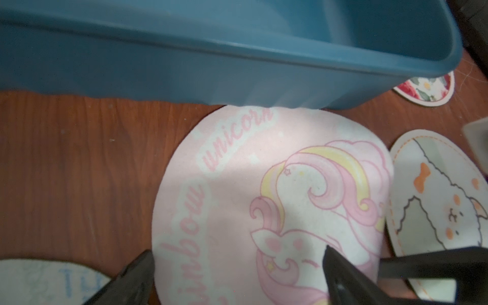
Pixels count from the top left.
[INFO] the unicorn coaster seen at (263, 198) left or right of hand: right
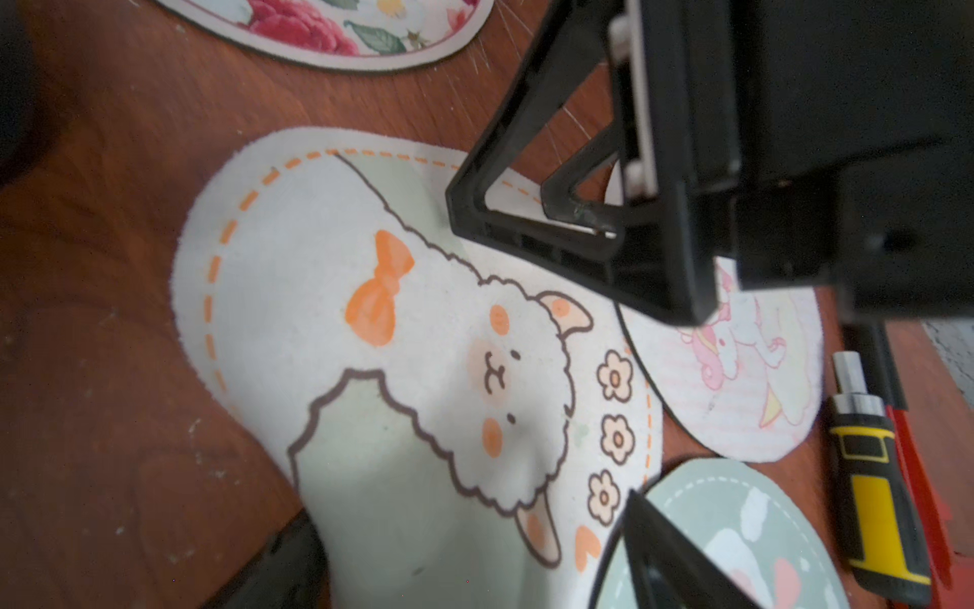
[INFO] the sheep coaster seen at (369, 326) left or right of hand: left
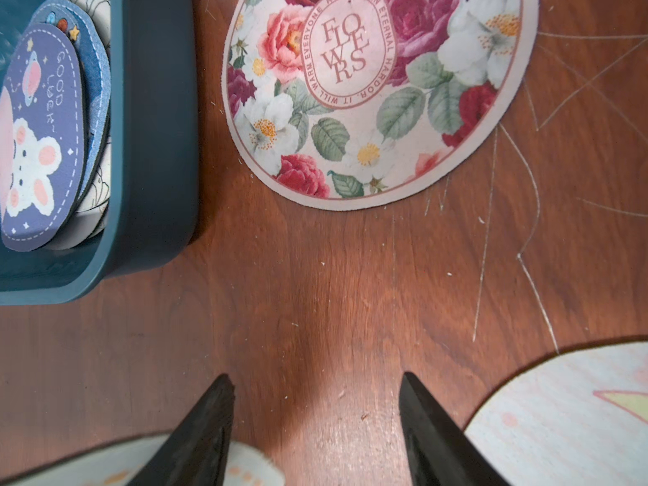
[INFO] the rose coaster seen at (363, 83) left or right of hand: right
